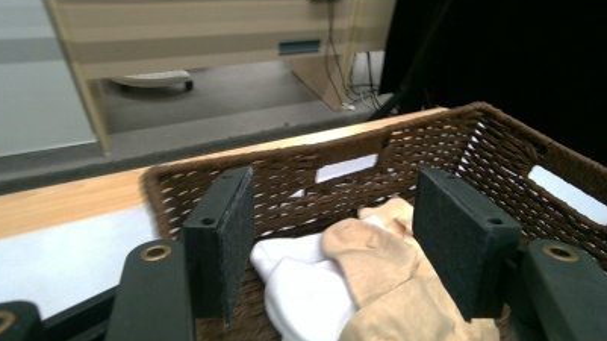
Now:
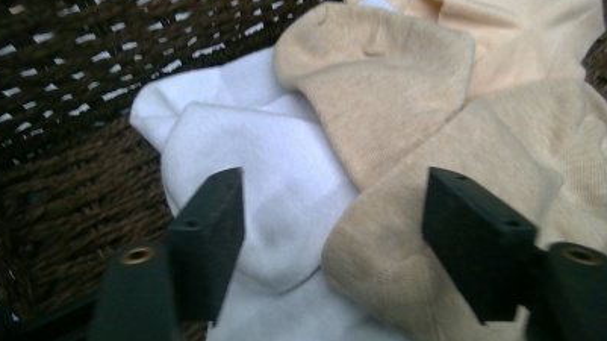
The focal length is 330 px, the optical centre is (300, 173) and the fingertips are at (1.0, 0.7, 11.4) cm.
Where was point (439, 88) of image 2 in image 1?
[398, 270]
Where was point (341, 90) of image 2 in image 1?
[355, 263]
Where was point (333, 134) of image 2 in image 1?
[350, 282]
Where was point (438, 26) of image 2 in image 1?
[401, 240]
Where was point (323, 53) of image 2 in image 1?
[346, 242]
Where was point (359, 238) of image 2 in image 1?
[358, 327]
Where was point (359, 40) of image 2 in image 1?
[365, 238]
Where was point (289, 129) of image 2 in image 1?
[329, 277]
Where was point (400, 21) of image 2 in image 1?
[385, 234]
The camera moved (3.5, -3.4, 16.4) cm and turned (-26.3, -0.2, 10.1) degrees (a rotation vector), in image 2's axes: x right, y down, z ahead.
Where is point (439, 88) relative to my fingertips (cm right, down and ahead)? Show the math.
Match in image 1: (398, 270)
Lens distortion: small
Corrected for the turn = (398, 270) rotated by (26.3, 0.2, -10.1) degrees = (400, 97)
Disparity in x = 400 - 439 = -39 px
Pixels from centre = 400 - 300 = 100 px
Depth = (focal length * move right - pixels from centre * move ahead) / disparity = (330 * 3.5 - 100 * 16.4) / (-39) = (1155 - 1640) / (-39) = -485 / (-39) = 12.4 cm
Right of the camera = (x - centre x) * depth / focal length = (439 - 300) * 12.4 / 330 = 5.2 cm
Down from the camera = (y - centre y) * depth / focal length = (88 - 173) * 12.4 / 330 = -3.2 cm
From the fingertips = (right, down, depth) - fingertips = (5.2, -3.2, 12.4) - (1.0, 0.7, 11.4) = (4.2, -3.9, 1.0) cm
Would closing now pinch that exact spot? no
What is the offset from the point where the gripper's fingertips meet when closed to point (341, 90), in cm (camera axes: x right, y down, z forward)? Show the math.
Match in image 1: (355, 263)
Lens distortion: small, but the parallax is too slight for a reliable depth
Depth: about 13.5 cm
Right of the camera = (x - centre x) * depth / focal length = (341 - 300) * 13.5 / 330 = 1.7 cm
Down from the camera = (y - centre y) * depth / focal length = (90 - 173) * 13.5 / 330 = -3.4 cm
From the fingertips = (right, down, depth) - fingertips = (1.7, -3.4, 13.5) - (1.0, 0.7, 11.4) = (0.7, -4.1, 2.1) cm
Would closing now pinch that exact spot? no
